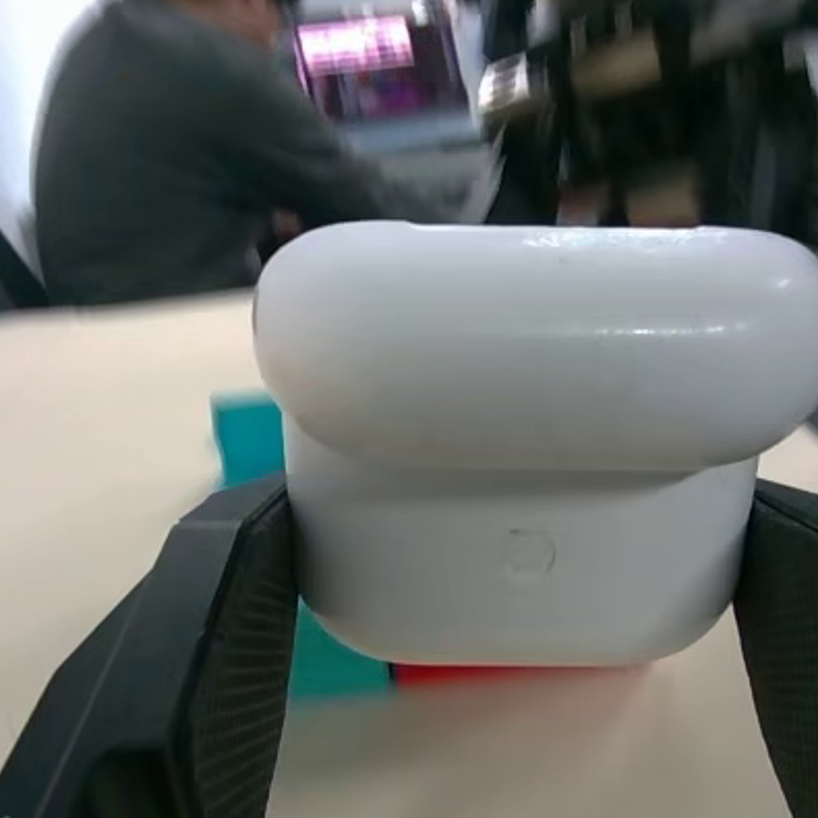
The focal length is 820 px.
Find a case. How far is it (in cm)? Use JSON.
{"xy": [522, 508], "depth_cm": 8.2}
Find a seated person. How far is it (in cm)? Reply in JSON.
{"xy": [170, 158], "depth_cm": 90.0}
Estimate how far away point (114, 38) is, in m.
0.900
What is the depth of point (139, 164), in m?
0.897
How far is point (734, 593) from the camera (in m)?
0.094
